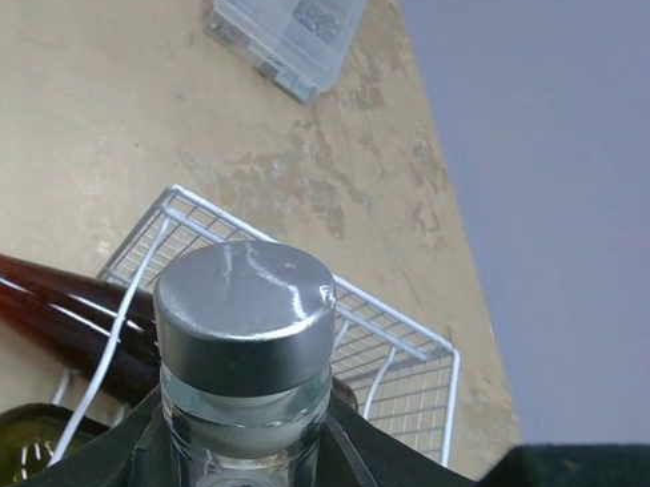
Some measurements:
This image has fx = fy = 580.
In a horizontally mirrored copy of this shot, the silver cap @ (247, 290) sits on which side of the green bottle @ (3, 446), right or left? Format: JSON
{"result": "left"}
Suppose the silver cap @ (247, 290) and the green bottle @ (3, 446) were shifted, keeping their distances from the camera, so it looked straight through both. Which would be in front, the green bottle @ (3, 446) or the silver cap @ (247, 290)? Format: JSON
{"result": "the silver cap"}
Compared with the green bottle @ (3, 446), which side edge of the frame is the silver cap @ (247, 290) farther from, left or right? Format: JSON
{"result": "left"}
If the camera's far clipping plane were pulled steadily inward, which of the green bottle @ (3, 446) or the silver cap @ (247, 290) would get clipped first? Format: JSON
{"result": "the green bottle"}
